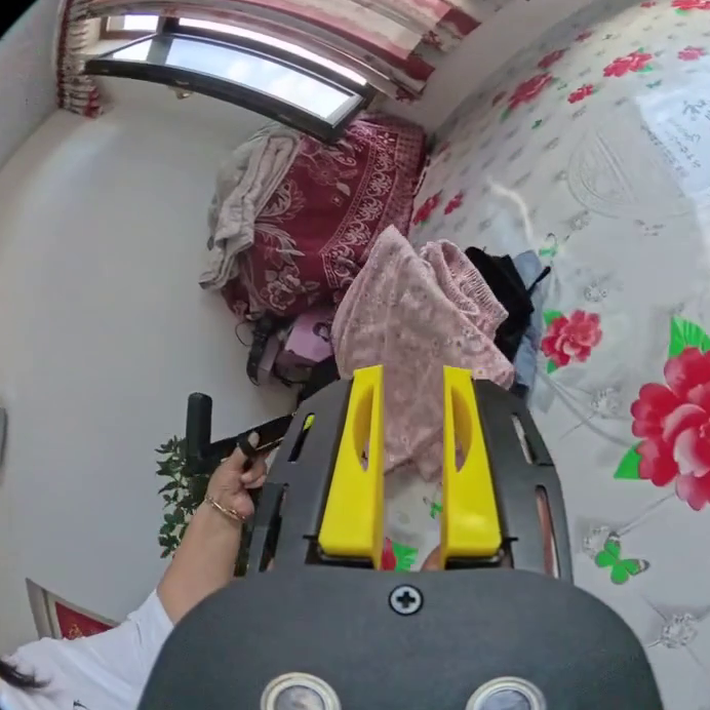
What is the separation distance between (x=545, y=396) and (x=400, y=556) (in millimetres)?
300

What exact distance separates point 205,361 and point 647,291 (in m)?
1.28

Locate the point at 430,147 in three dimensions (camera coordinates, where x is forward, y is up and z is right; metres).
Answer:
(1.046, 0.915, 0.296)

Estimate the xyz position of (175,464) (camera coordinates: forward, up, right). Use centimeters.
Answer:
(69.2, -29.1, -51.3)

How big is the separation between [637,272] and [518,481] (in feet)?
1.02

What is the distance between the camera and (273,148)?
880 millimetres

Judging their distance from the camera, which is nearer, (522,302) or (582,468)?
(582,468)

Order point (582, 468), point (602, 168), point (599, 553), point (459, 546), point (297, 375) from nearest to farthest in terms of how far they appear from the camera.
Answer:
point (459, 546) → point (599, 553) → point (582, 468) → point (602, 168) → point (297, 375)

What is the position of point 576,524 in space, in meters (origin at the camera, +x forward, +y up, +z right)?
(0.174, -0.148, 0.191)

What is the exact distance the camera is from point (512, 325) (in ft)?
0.91

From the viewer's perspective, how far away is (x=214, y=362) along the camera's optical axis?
43.48 inches

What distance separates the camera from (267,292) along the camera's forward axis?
0.87 meters

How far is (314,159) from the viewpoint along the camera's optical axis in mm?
918

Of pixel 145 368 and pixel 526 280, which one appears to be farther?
pixel 145 368

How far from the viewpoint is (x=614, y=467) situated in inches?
6.54

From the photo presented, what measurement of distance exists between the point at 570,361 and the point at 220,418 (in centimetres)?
116.1

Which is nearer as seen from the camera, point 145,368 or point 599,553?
point 599,553

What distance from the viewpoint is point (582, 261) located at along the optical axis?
0.27 m

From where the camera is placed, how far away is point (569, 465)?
0.676ft

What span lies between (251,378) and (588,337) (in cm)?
109.1

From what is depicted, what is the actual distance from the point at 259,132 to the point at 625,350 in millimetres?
1395

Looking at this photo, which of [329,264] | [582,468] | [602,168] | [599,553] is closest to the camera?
[599,553]

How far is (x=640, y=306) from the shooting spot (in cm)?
18.9
